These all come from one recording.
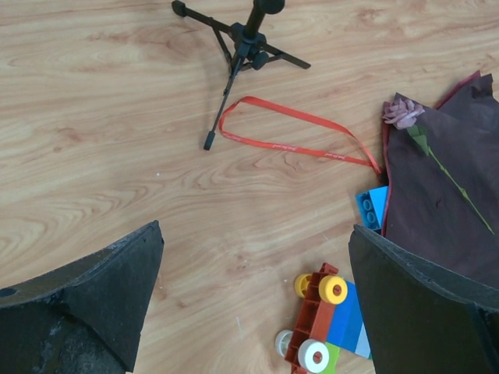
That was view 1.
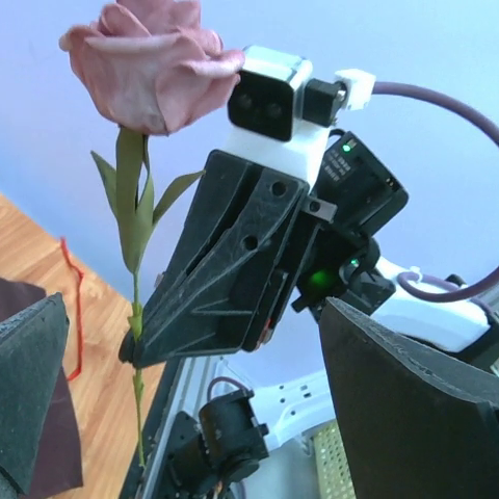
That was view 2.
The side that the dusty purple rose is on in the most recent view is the left.
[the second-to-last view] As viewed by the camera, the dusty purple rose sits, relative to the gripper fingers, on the right.
